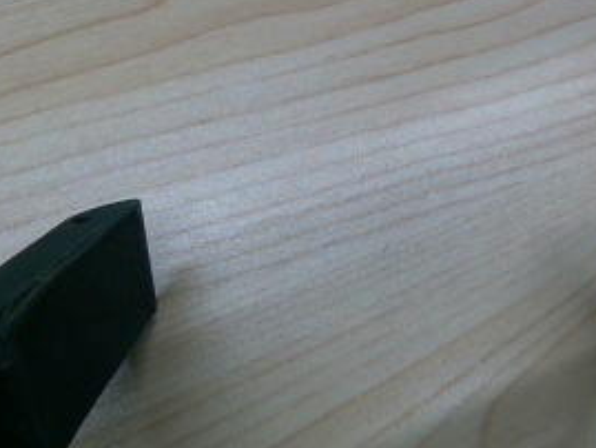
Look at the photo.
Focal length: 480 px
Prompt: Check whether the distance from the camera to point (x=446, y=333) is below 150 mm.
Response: Yes

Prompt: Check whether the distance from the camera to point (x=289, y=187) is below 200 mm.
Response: Yes

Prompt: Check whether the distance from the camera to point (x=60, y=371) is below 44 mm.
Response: No

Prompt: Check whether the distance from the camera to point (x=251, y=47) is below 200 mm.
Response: Yes

